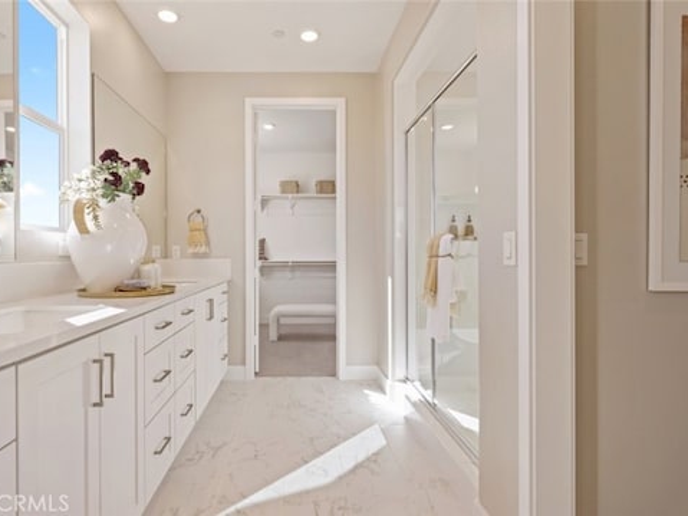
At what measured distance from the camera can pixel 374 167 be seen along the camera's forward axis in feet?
12.3

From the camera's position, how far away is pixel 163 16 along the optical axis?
2.78 m

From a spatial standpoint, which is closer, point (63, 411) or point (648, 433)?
point (63, 411)

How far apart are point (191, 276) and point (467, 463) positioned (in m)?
2.41

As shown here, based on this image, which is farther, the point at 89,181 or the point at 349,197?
the point at 349,197

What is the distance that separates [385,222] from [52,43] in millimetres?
2335

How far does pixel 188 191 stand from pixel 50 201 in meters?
1.58

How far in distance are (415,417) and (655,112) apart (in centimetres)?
213

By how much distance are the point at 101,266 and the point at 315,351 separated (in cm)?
305

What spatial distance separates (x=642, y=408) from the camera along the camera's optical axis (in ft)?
5.06

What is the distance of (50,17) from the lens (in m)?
2.08

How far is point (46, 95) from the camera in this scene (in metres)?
2.06

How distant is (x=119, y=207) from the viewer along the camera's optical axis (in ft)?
6.56

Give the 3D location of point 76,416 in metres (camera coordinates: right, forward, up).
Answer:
(-0.72, 1.13, -0.43)

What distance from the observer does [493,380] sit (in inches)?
67.3

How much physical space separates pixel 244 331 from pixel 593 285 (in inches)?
108

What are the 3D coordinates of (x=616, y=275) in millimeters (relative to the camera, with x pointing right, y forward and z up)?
(868, 1523, -56)

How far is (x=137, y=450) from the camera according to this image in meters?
1.53

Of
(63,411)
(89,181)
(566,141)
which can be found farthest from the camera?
(89,181)

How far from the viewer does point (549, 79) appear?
4.61 feet

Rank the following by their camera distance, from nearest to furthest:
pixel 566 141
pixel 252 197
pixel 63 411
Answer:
pixel 63 411 → pixel 566 141 → pixel 252 197

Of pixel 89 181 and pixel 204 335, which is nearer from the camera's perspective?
pixel 89 181

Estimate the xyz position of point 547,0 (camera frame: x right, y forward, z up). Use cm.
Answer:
(60, 140, 77)
